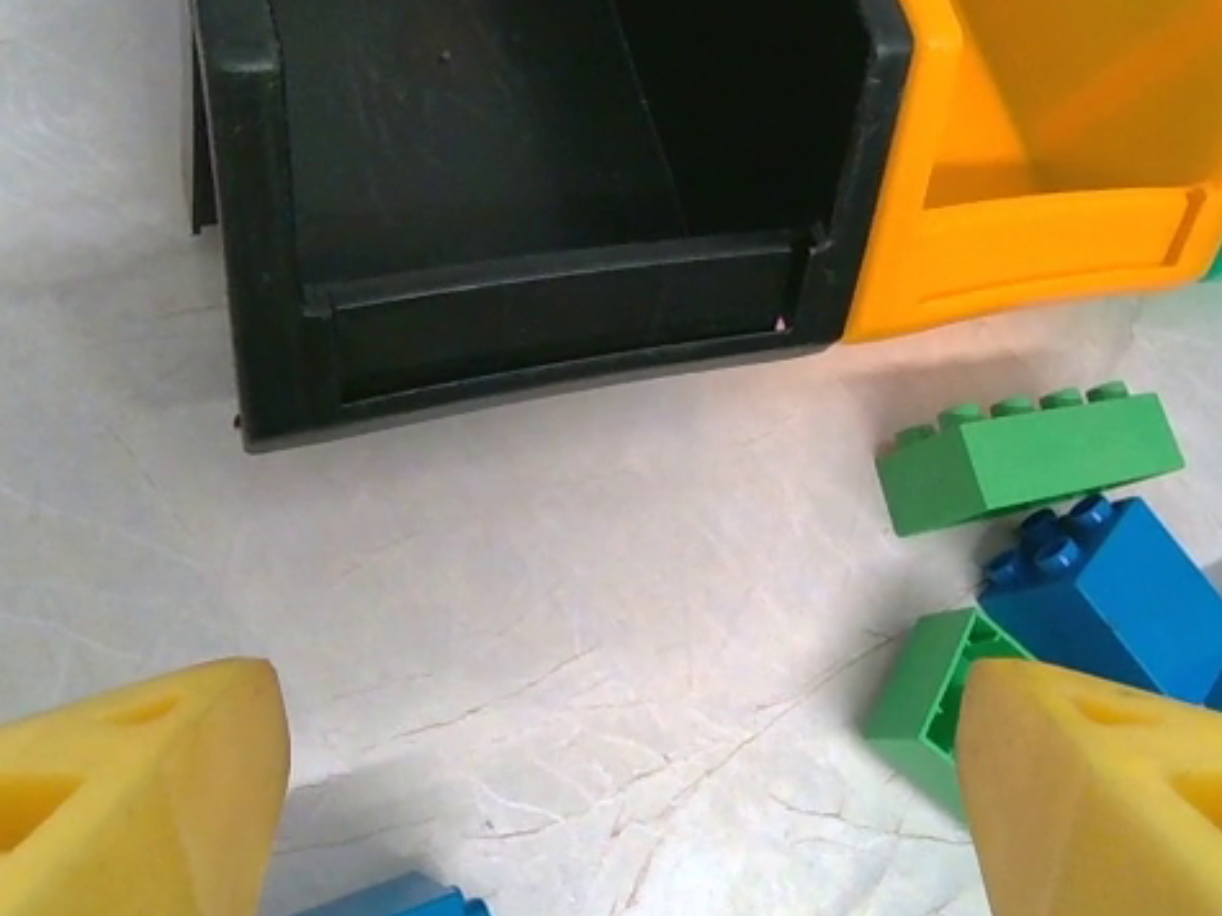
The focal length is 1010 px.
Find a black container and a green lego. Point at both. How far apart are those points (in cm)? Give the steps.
Black container: at (554, 42), depth ≈ 24.8 cm
Green lego: at (1032, 454), depth ≈ 22.1 cm
Offset across the image ≈ 14.5 cm
Depth offset = 24.8 - 22.1 = 2.7 cm
Straight-line distance = √(offset across the image² + depth offset²) = √(14.5² + 2.7²) = 14.7 cm
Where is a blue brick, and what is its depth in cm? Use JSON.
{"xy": [1102, 595], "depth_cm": 21.5}
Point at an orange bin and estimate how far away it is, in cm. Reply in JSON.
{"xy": [1112, 42], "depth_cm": 27.0}
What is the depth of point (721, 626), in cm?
21.4
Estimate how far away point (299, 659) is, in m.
0.181
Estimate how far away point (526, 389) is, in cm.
18.2
